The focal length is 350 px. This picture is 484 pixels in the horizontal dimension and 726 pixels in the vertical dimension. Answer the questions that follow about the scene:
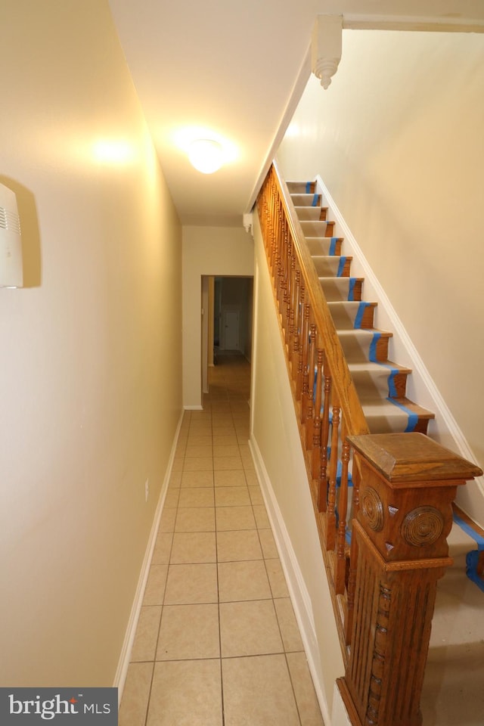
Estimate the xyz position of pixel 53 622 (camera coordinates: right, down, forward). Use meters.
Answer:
(-0.50, 0.69, 0.92)

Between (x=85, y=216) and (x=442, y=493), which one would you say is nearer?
(x=442, y=493)

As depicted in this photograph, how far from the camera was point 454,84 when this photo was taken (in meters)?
1.91

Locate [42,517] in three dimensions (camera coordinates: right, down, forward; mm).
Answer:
(-489, 380, 854)

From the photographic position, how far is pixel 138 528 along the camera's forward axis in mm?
2053

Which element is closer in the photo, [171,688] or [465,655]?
[465,655]

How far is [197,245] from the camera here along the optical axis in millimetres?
5062

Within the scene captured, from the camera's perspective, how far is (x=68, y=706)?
994mm

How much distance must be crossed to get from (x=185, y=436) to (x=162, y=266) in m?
2.32

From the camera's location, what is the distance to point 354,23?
133 centimetres

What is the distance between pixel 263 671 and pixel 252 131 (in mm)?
3030

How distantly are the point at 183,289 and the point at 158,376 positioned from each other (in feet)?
8.47

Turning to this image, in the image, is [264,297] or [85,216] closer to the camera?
[85,216]

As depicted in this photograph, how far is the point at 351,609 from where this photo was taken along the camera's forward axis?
121 cm

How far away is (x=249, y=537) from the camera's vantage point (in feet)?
8.69

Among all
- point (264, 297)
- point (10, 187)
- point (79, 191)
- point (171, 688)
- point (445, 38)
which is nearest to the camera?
point (10, 187)

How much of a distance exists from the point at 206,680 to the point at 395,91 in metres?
3.74

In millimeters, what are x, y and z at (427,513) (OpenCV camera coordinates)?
(470, 380, 881)

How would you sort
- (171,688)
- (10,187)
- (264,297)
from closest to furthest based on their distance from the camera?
1. (10,187)
2. (171,688)
3. (264,297)

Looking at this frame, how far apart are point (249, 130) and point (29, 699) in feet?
8.93

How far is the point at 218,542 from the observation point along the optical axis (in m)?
2.58

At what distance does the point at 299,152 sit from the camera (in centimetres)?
473

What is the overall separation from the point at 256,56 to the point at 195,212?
284cm
